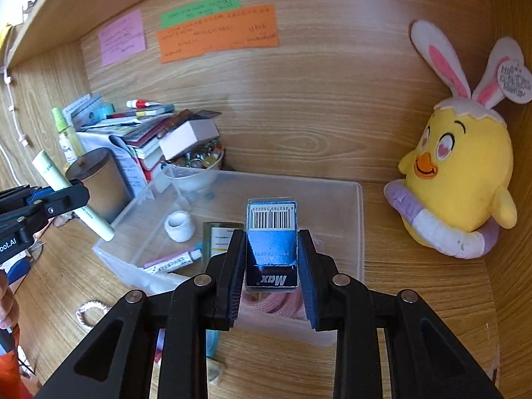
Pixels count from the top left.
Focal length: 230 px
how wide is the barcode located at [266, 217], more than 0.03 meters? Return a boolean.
False
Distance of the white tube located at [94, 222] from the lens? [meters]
Around 0.150 meters
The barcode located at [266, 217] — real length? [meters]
Around 0.024 meters
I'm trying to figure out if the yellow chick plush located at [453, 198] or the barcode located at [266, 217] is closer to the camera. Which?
The barcode
